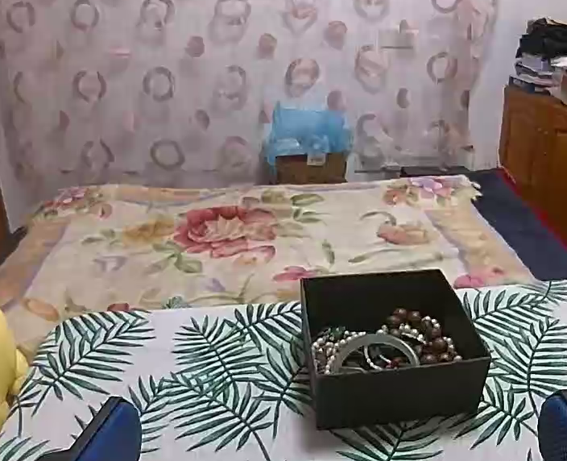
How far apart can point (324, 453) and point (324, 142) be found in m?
1.902

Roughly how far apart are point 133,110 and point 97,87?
0.649ft

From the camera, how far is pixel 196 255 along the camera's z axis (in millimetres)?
1202

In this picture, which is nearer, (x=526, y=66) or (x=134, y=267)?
(x=134, y=267)

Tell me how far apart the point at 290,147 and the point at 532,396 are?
6.102ft

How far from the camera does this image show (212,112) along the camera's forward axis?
2.161m

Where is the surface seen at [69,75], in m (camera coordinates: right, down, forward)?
(-0.969, -0.696, 2.003)

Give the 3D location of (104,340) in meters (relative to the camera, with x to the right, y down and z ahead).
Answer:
(-0.175, 0.103, 0.449)

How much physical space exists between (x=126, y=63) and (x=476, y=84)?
1.622 metres

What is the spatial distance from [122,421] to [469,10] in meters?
2.358

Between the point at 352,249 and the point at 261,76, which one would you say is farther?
the point at 261,76

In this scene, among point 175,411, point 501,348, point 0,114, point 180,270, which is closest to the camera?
point 175,411

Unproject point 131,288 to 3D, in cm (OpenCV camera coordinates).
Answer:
(-33.7, 12.3, 105.6)

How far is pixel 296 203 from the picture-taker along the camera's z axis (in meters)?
1.446

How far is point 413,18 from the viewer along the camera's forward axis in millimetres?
2036

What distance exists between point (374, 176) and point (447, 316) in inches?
77.24

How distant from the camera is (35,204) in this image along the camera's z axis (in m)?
2.223

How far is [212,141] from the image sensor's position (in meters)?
2.212

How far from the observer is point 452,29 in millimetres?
2050

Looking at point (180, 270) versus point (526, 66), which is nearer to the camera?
point (180, 270)

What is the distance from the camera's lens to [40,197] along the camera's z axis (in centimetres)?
221.6

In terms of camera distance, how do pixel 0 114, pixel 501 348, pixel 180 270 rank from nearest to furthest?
pixel 501 348
pixel 180 270
pixel 0 114

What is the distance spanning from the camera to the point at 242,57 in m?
2.084
